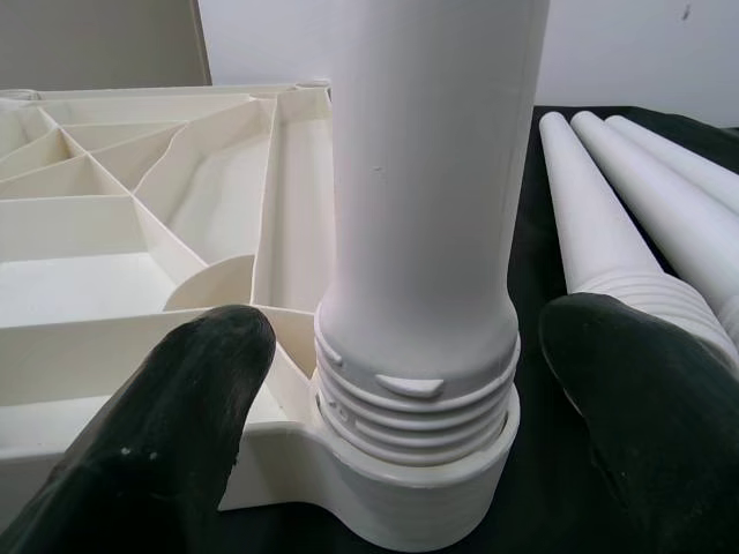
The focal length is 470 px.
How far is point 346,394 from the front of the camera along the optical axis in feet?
0.332

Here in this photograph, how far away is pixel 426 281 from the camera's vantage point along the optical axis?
0.285ft

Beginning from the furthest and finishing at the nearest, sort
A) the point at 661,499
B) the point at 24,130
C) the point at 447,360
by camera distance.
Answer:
the point at 24,130 → the point at 447,360 → the point at 661,499

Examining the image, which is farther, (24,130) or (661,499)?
(24,130)

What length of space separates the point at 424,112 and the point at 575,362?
0.174ft

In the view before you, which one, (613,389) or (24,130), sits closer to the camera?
(613,389)

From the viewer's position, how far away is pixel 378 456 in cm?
10.3

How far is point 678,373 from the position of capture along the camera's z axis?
6.6 cm

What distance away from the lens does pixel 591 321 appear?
0.084 m

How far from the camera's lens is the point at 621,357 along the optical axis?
0.076 meters

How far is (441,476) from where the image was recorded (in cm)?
10.1

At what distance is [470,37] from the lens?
0.069m

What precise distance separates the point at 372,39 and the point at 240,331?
5.4 centimetres

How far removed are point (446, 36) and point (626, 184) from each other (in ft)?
0.774

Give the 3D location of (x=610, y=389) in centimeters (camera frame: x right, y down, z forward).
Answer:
(4.0, 2.0, 7.8)

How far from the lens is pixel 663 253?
20.7cm

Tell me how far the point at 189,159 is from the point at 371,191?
31.9cm

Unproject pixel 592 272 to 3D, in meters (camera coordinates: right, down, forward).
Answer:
(0.081, 0.002, 0.173)

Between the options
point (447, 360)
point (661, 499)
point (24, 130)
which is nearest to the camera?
point (661, 499)

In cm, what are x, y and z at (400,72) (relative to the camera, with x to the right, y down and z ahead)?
(0.4, -3.0, 7.1)

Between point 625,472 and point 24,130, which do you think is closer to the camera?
point 625,472

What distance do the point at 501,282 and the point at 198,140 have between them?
0.356 meters

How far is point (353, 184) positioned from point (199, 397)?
0.043 meters
